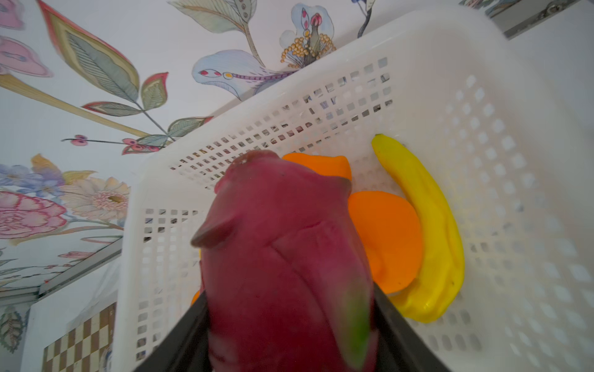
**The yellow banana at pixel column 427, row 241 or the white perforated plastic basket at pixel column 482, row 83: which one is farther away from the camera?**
The yellow banana.

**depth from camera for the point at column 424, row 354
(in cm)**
5.8cm.

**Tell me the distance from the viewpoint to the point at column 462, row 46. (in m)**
0.123m.

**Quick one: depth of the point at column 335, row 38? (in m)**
0.211m.

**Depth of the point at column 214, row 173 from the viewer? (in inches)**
10.5in.

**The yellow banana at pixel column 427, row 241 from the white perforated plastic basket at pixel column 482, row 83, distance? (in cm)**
10.2cm.

